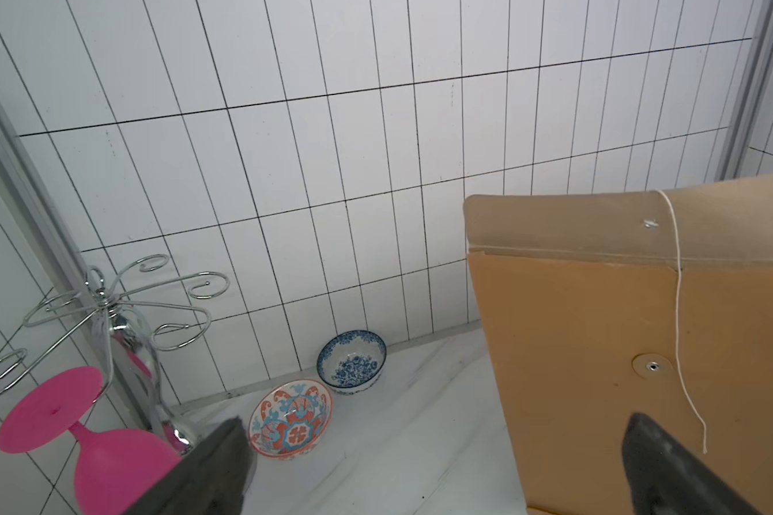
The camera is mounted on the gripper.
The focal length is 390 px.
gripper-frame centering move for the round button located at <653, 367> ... right 15 cm / down 11 cm
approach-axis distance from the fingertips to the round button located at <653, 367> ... 12 cm
